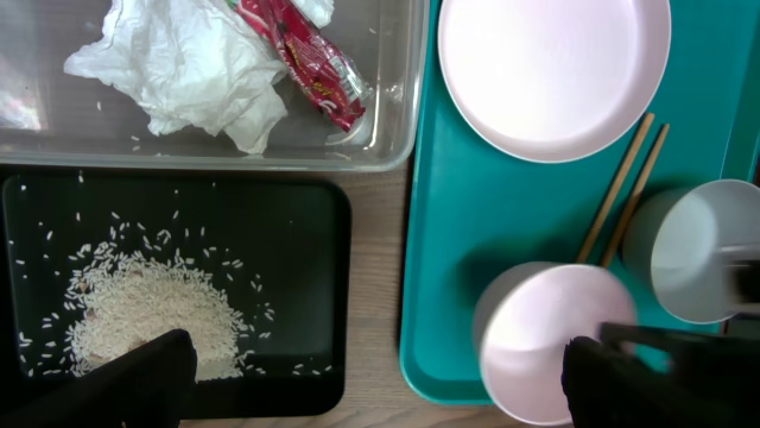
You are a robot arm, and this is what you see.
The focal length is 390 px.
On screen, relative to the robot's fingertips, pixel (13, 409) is lower.
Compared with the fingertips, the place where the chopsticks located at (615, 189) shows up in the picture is higher.
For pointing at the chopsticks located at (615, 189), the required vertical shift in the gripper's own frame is down.
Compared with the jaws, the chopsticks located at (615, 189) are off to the right.
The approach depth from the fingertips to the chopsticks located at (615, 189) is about 0.24 m.
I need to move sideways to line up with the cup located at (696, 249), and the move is 0.29 m right.
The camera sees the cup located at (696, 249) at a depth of 0.35 m.
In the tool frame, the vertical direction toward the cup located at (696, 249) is down.
